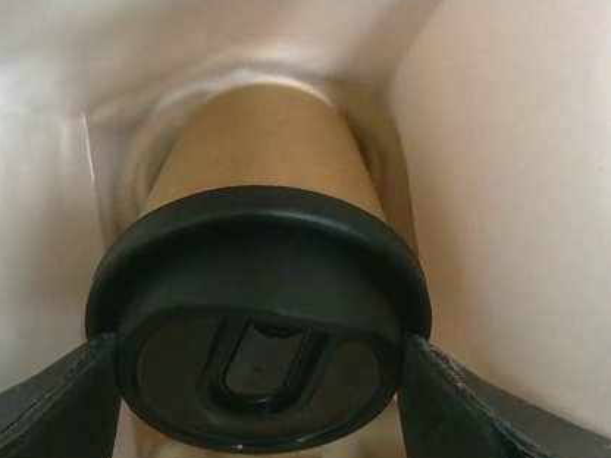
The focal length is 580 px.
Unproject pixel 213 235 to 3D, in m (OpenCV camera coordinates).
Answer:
(-0.020, 0.002, 0.124)

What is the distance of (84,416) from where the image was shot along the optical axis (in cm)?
10.8

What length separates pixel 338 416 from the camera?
0.15 meters

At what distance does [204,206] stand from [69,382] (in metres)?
0.05

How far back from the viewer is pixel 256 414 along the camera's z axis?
0.15 meters

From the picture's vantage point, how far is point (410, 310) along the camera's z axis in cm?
14.2

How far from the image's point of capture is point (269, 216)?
123 millimetres

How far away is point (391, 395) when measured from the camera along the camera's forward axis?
0.482 ft

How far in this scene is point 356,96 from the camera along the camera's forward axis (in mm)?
231

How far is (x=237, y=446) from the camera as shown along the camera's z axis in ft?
0.52

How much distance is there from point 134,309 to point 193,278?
0.02 m

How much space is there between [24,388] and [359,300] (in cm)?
7.0

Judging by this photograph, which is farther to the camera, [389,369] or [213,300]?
[389,369]

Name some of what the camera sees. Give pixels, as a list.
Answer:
- coffee cup [257,173]
- paper bag [548,137]

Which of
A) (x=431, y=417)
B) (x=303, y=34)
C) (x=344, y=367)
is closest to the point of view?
(x=431, y=417)

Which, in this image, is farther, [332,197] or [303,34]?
[303,34]

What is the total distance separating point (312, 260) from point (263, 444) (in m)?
0.07

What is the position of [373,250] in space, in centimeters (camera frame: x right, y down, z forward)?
(1.5, 0.5, 13.1)
